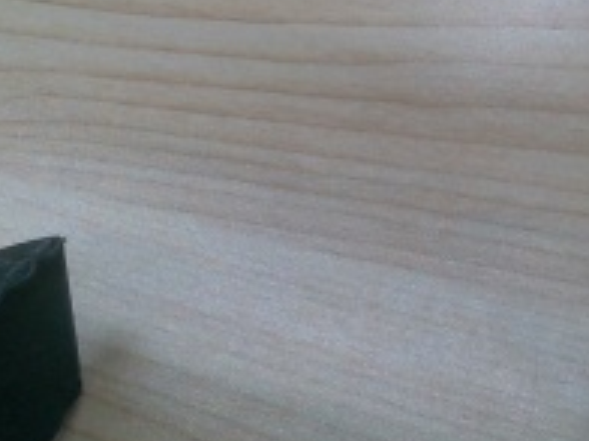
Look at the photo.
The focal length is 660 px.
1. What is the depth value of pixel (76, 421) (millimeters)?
Estimated at 95 mm.
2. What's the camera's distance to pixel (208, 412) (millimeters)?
Roughly 94 mm.
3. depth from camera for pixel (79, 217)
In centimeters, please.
Its depth is about 11.0 cm.
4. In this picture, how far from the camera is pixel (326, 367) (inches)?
3.8 in from the camera.
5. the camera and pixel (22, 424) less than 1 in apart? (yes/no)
no
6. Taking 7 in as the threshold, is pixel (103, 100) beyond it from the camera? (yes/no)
no
